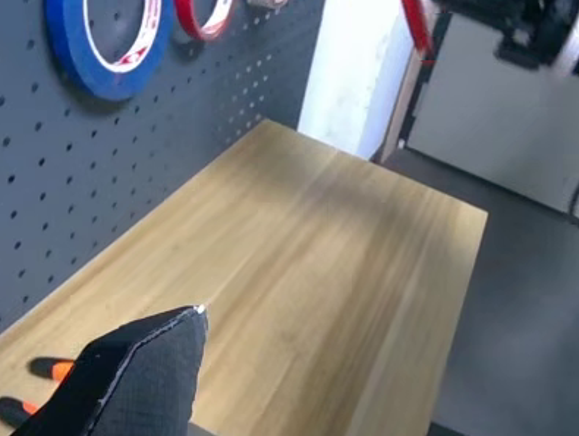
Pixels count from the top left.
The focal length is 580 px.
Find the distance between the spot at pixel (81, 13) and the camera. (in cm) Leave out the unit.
33.2
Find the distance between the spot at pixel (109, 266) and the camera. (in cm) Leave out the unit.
45.9
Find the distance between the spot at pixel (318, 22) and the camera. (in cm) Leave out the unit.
73.8
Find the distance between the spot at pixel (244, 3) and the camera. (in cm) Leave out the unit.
53.6
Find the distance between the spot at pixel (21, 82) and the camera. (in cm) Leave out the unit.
32.5
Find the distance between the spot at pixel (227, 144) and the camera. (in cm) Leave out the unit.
63.2
